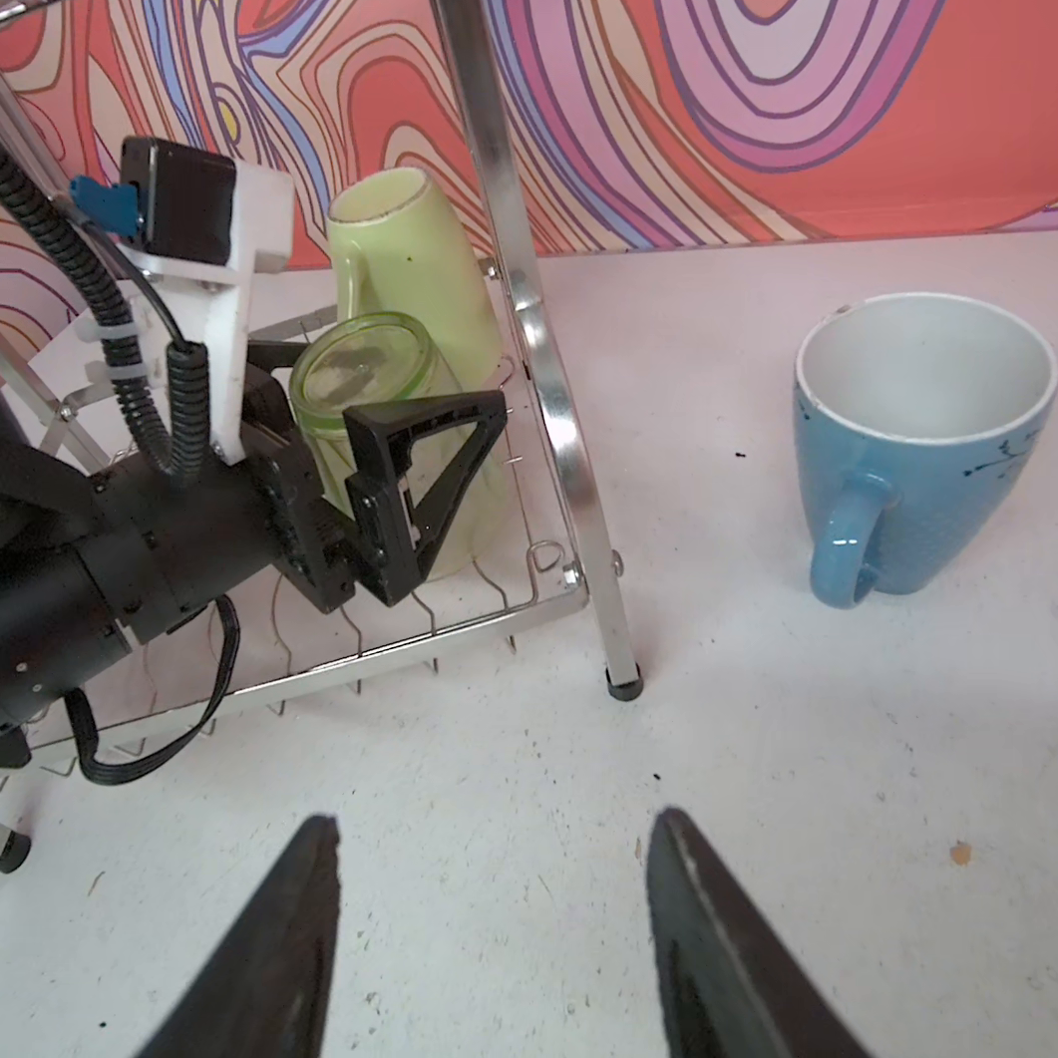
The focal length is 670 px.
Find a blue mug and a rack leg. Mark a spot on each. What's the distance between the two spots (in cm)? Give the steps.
Blue mug: at (922, 374), depth: about 28.5 cm
Rack leg: at (484, 116), depth: about 20.1 cm
Difference in the image plane: about 19.8 cm
Depth difference = 28.5 - 20.1 = 8.4 cm
Total distance = sqrt(difference in the image plane^2 + depth difference^2) = sqrt(19.8^2 + 8.4^2) = 21.5 cm
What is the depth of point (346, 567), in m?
0.238
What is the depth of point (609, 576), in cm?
24.3
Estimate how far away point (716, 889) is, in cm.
7.4
